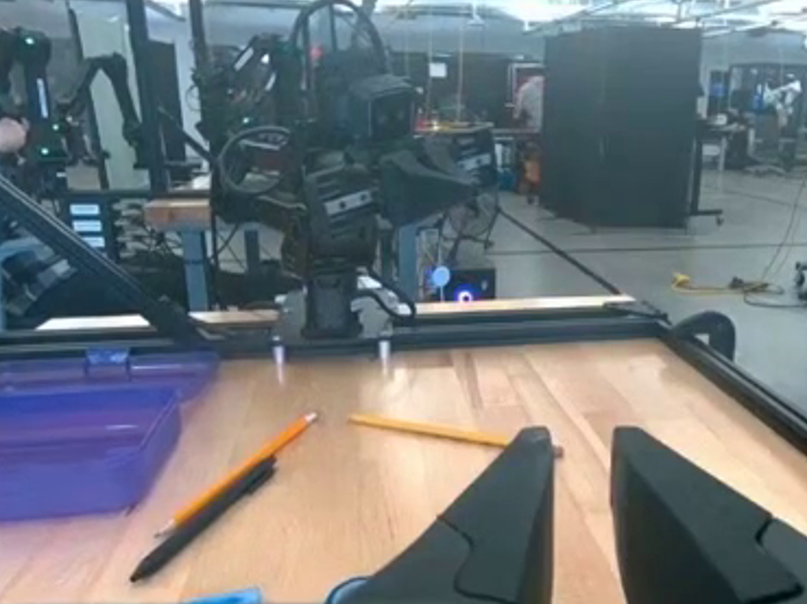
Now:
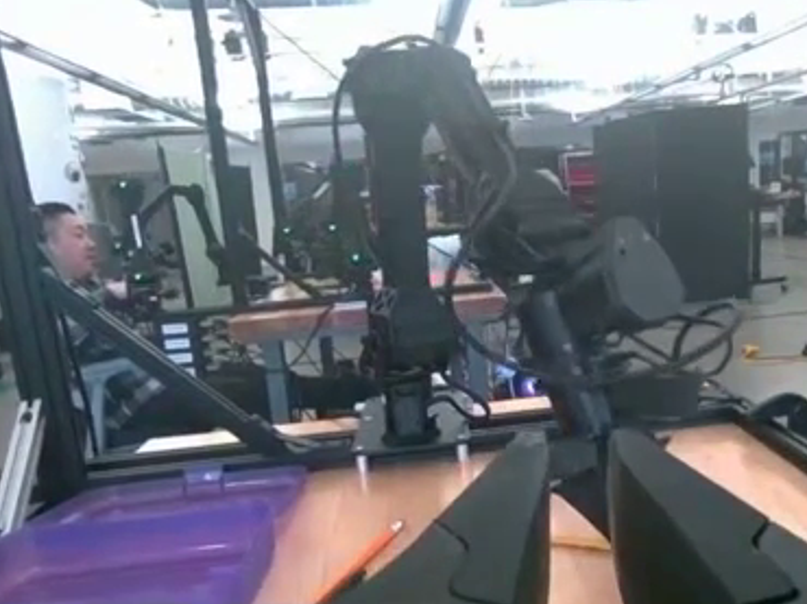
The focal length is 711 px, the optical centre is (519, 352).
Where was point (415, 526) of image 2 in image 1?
[331, 419]
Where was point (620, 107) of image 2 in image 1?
[574, 20]
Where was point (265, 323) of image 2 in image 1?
[184, 211]
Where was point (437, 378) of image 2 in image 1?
[363, 274]
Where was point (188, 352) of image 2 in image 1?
[100, 235]
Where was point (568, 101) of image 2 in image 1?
[521, 7]
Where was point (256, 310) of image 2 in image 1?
[175, 197]
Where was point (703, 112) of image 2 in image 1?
[657, 33]
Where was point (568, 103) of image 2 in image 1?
[521, 10]
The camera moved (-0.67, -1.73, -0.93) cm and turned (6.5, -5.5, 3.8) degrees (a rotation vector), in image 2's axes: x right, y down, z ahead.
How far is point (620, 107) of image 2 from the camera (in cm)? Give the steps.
In image 1: (574, 20)
Lens distortion: small
Corrected for the turn = (574, 20) rotated by (-6.5, 5.5, -3.8) degrees = (620, 106)
Disparity in y = 106 - 107 = -1 px, too small to triangulate
Estimated depth ~ 507.2 cm
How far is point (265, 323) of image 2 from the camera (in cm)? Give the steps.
In image 1: (184, 211)
Lens distortion: small
Corrected for the turn = (184, 211) rotated by (-6.5, 5.5, -3.8) degrees = (263, 316)
Disparity in y = 316 - 323 = -7 px, too small to triangulate
Estimated depth ~ 198.1 cm
